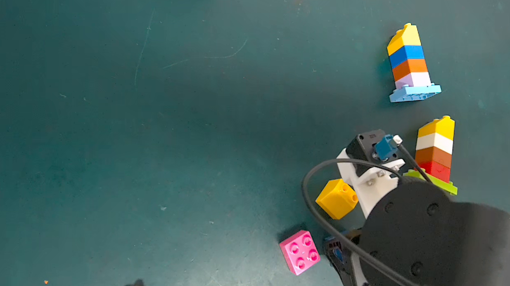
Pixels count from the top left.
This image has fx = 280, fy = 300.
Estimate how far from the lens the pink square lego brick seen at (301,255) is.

~29.3 centimeters

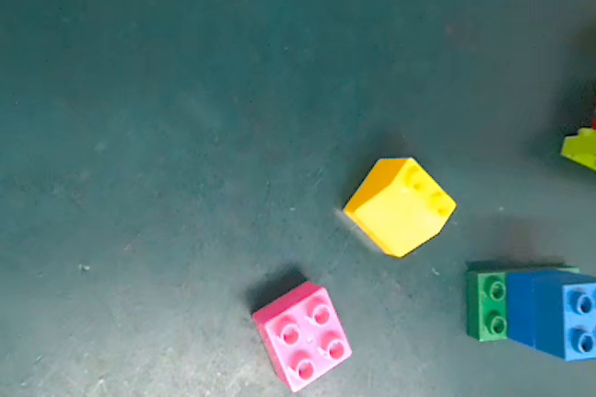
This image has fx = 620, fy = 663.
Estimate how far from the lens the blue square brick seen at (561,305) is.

~27.5 centimeters

